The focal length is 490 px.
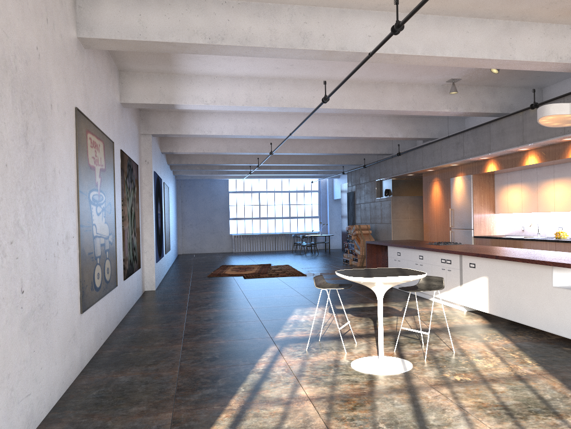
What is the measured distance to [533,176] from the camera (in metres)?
10.0

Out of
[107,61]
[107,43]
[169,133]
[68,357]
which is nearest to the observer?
[68,357]

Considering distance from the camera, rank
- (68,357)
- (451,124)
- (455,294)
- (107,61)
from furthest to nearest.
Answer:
(451,124) → (455,294) → (107,61) → (68,357)

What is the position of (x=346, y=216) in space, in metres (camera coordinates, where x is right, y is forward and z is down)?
(1.82, 22.77, -0.41)

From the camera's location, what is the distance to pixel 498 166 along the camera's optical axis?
10.3 metres

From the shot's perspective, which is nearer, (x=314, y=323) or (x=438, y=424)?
(x=438, y=424)

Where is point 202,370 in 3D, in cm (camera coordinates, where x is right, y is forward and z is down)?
(-105, 499, 146)

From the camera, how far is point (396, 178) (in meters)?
15.0

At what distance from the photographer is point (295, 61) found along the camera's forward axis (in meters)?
7.73

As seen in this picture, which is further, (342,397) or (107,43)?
(107,43)

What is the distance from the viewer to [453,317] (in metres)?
7.32

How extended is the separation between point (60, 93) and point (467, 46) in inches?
184

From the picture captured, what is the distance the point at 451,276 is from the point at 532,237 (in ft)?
10.3

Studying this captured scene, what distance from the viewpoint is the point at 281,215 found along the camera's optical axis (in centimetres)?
2493

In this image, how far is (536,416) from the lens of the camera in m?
3.65

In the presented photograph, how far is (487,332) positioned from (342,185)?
1716cm

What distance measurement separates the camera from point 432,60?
6240 mm

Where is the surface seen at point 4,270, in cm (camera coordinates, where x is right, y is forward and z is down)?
(-191, 313, 29)

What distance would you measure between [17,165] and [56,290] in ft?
4.30

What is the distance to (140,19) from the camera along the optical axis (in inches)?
210

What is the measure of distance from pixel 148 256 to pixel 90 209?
559 cm

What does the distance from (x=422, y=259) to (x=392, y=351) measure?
12.4 feet

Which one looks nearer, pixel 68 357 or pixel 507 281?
pixel 68 357
